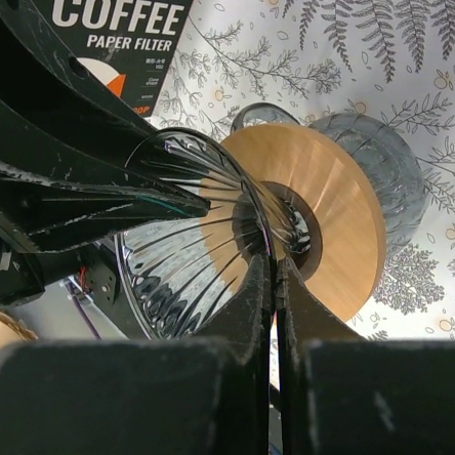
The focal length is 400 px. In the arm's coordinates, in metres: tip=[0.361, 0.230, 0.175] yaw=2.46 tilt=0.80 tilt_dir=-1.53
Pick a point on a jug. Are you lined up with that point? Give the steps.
Jug: at (384, 170)
Where the gripper would land if lowered vertically: (340, 224)
Gap right in the picture: about -0.016 m (as if seen from straight overhead; perspective puts the point's pixel right of the landing spot)
Gap up in the picture: about 0.007 m
Picture right, in the arm's axes = (cos(yaw), sin(yaw)) = (cos(2.46), sin(2.46)) = (-0.777, 0.630)
Picture up, in the arm's axes = (-sin(yaw), cos(yaw)) = (-0.630, -0.777)
Move = gap right * picture right + gap up * picture up = -0.016 * (-0.777, 0.630) + 0.007 * (-0.630, -0.777) = (0.008, -0.016) m
New position = tip + move = (0.361, 0.230) + (0.008, -0.016) = (0.369, 0.214) m
Length of the move = sqrt(0.008^2 + (-0.016)^2) = 0.018 m
Lined up (within 0.02 m)? 0.018 < 0.02, so yes
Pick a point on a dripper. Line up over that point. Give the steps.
Dripper: at (195, 249)
Where the gripper would land if lowered vertically: (340, 224)
Gap right in the picture: about -0.075 m
Gap up in the picture: about -0.021 m
Picture right, in the arm's axes = (cos(yaw), sin(yaw)) = (cos(2.46), sin(2.46)) = (-0.777, 0.630)
Picture up, in the arm's axes = (-sin(yaw), cos(yaw)) = (-0.630, -0.777)
Move = gap right * picture right + gap up * picture up = -0.075 * (-0.777, 0.630) + (-0.021) * (-0.630, -0.777) = (0.072, -0.031) m
New position = tip + move = (0.361, 0.230) + (0.072, -0.031) = (0.433, 0.199) m
Length of the move = sqrt(0.072^2 + (-0.031)^2) = 0.078 m
Lined up before moving (within 0.02 m)? 0.078 >= 0.02, so no
